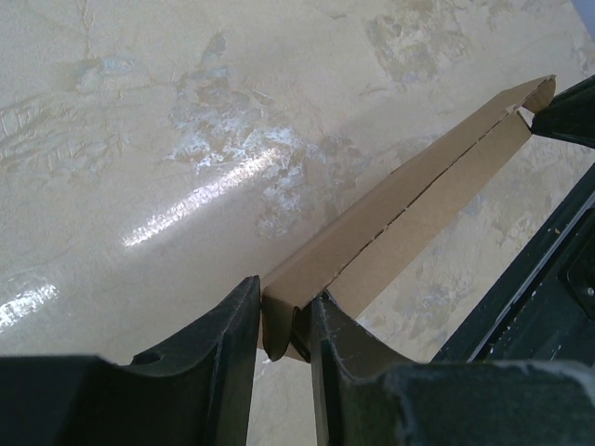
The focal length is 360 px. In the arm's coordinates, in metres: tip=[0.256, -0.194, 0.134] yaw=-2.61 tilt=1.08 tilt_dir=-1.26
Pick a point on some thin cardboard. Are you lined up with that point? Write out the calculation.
Thin cardboard: at (363, 251)
Spot straight below the gripper: (283, 285)
Offset right in the image ~ 0.031 m
Offset up in the image ~ 0.014 m
Image right, in the arm's axes = (cos(yaw), sin(yaw)) = (cos(-2.61), sin(-2.61)) = (-0.862, -0.507)
Image up, in the arm's axes = (-sin(yaw), cos(yaw)) = (0.507, -0.862)
Move = offset right * image right + offset up * image up = 0.031 * (-0.862, -0.507) + 0.014 * (0.507, -0.862) = (-0.020, -0.028) m
Target = tip + move = (0.256, -0.194) + (-0.020, -0.028) = (0.236, -0.222) m
Distance to move = sqrt((-0.020)**2 + (-0.028)**2) = 0.034 m
Lined up (within 0.02 m)? 0.034 >= 0.02, so no
